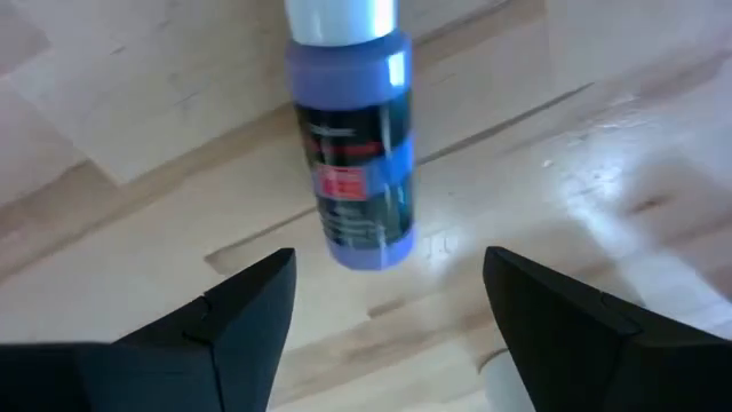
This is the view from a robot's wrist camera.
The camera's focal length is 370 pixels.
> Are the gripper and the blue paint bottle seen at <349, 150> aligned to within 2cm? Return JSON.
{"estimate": false}
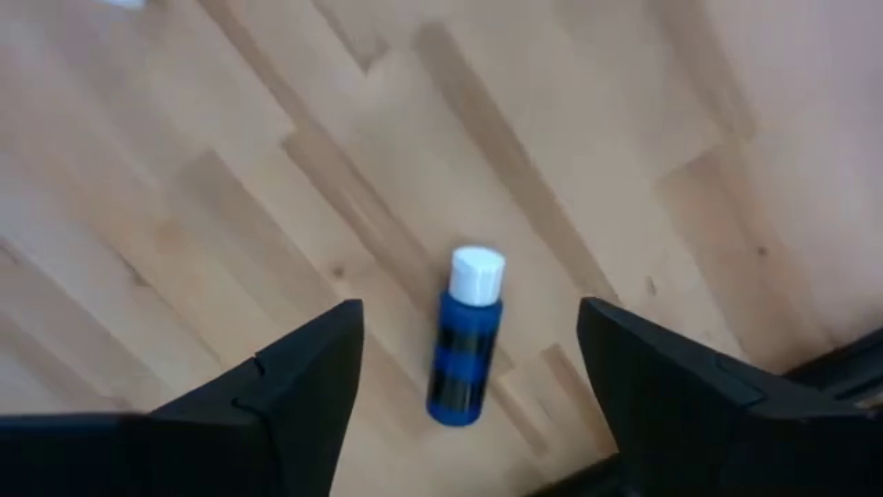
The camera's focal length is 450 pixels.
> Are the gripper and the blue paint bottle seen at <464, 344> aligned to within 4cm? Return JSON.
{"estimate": false}
